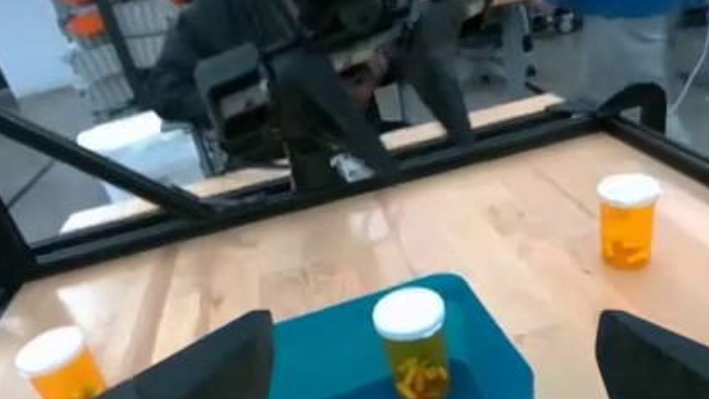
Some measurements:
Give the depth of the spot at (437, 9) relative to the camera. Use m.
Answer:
approx. 0.301 m
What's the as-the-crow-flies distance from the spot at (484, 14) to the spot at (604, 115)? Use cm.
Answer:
approx. 40.5 cm
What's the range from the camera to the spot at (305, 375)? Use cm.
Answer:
approx. 37.1 cm
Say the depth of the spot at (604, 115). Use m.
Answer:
approx. 0.675 m
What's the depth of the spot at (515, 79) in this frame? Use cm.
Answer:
approx. 306.2 cm
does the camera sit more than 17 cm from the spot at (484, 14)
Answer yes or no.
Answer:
yes
